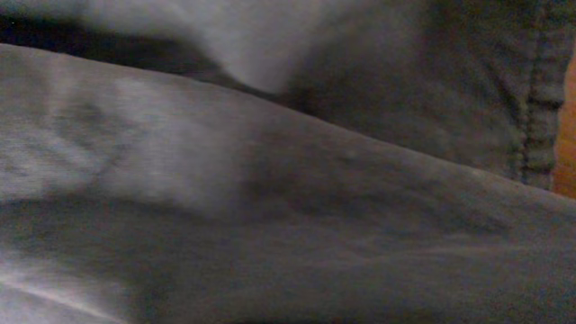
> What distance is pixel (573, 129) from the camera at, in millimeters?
I'd estimate 95 millimetres.
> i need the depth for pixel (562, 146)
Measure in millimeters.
Looks like 96 millimetres.
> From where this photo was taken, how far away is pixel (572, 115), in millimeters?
I'd say 94 millimetres.
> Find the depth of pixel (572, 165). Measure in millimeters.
The depth is 97 millimetres.
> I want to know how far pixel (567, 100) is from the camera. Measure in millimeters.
Looks like 93 millimetres.
